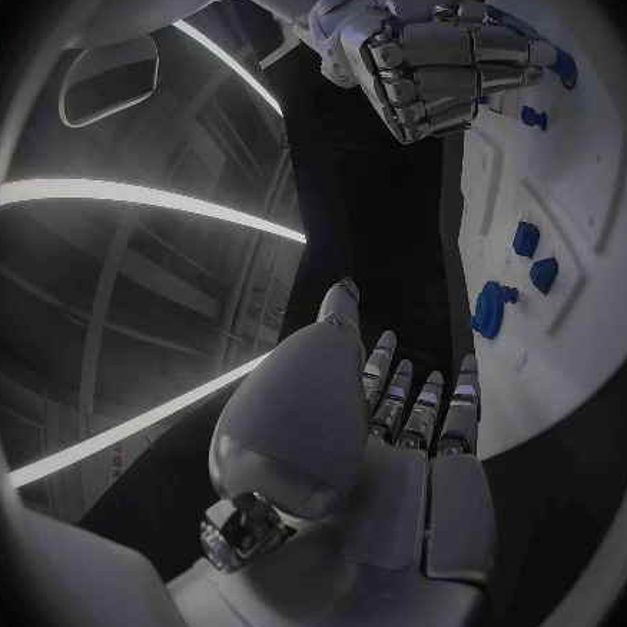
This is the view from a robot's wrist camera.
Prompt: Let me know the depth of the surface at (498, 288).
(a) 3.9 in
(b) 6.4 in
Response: b

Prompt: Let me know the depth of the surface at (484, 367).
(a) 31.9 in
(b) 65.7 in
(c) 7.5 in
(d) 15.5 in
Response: c

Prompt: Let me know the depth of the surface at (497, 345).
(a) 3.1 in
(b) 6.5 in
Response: b

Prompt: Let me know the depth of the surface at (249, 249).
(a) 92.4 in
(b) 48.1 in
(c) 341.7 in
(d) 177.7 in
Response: a

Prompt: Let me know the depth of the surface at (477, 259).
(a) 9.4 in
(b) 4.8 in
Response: a

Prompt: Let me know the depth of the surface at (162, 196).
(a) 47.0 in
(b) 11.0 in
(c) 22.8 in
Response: a

